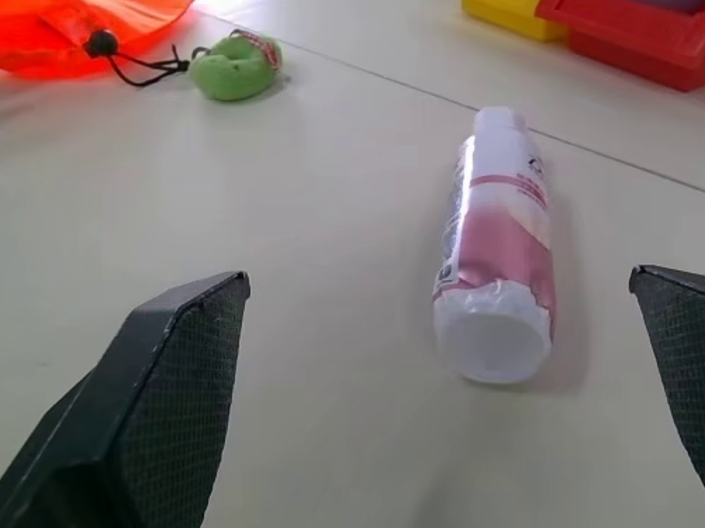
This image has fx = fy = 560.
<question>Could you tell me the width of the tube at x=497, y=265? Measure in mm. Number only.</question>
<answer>36</answer>
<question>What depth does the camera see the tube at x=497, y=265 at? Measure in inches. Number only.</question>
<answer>6.5</answer>
